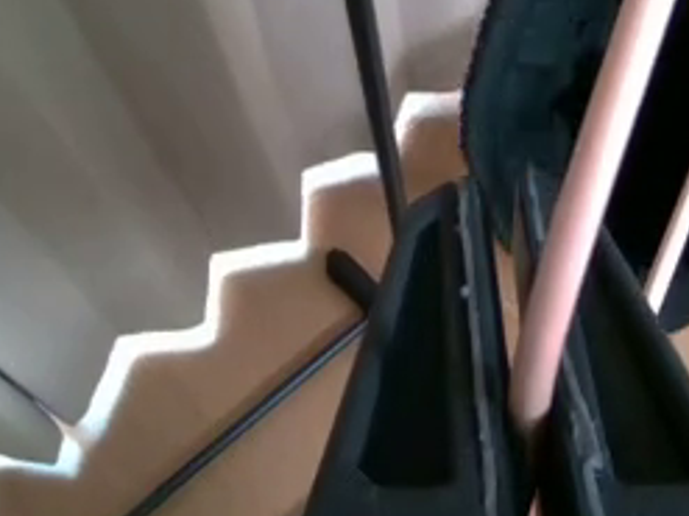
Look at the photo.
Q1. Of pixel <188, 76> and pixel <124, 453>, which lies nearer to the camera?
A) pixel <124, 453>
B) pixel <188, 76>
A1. B)

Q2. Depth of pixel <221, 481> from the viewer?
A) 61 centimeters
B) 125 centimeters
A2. B)

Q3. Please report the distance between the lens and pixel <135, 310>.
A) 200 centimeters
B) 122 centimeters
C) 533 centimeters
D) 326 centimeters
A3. B)

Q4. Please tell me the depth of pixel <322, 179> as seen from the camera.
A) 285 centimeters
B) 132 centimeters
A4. B)

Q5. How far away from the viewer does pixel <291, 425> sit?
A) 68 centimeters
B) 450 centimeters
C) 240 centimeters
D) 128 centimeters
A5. D)

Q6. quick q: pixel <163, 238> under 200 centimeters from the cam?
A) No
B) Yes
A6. B)

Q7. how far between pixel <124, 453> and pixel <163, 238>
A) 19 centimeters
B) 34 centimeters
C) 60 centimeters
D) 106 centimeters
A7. B)

